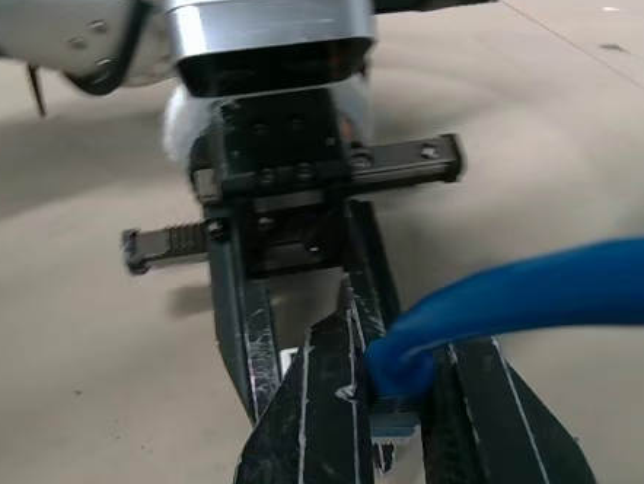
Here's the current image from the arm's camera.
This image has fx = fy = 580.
1. I need to know: is pixel [475, 440] nearer the camera than pixel [440, 105] is? Yes or no?
yes
2. Which one is closer up, pixel [478, 41] or pixel [423, 354]?
pixel [423, 354]
3. Which object, pixel [452, 112] or pixel [386, 435], has more distance to the camera?
pixel [452, 112]
4. Say the depth of pixel [436, 369]. [m]
approx. 0.072 m
